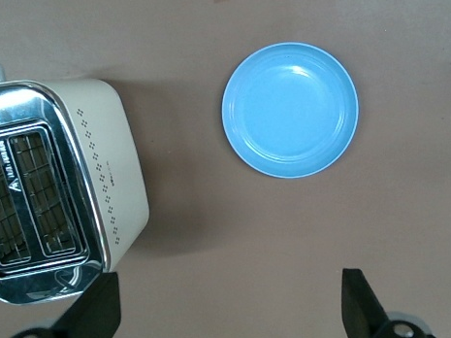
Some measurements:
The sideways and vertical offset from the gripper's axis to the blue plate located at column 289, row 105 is 0.058 metres right and 0.073 metres up.
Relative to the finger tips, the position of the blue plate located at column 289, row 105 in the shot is higher.
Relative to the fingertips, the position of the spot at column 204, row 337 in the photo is lower.
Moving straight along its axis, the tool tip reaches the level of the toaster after 0.257 metres.
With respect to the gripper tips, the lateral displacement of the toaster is 0.231 metres left.
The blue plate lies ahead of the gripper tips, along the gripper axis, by 0.404 metres.
